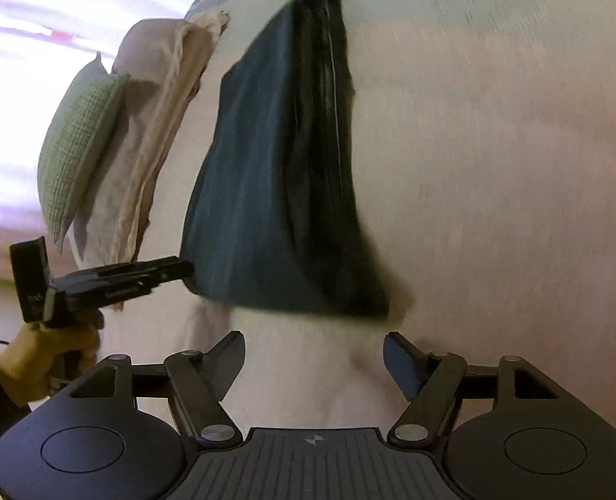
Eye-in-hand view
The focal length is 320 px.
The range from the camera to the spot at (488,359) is 11.8 cm.
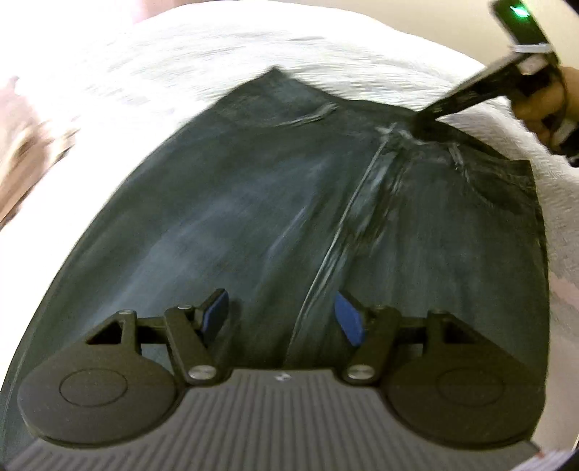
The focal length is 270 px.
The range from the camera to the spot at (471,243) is 19.0 cm.
